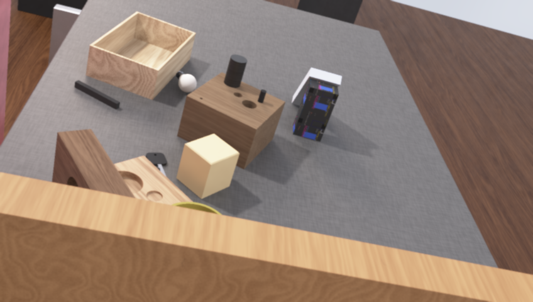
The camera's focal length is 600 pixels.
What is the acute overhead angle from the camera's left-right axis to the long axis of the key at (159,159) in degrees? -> 66
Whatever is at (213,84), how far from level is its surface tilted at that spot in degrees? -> 0
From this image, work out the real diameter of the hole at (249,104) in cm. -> 2.4
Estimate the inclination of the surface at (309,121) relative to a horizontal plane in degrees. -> 90
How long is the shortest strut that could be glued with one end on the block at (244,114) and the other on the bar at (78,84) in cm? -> 10.6
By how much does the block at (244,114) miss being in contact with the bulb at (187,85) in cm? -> 4.9
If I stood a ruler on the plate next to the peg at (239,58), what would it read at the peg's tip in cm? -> 4.5
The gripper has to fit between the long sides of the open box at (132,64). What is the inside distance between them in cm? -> 11.2
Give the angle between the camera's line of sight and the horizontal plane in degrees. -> 32
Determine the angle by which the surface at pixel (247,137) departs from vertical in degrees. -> 0
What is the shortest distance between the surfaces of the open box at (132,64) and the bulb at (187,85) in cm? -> 0.8
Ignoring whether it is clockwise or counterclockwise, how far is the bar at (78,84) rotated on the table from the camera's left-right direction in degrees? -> 26
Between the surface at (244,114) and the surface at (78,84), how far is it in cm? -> 27.9
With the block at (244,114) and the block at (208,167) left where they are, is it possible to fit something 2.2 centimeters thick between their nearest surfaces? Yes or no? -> yes
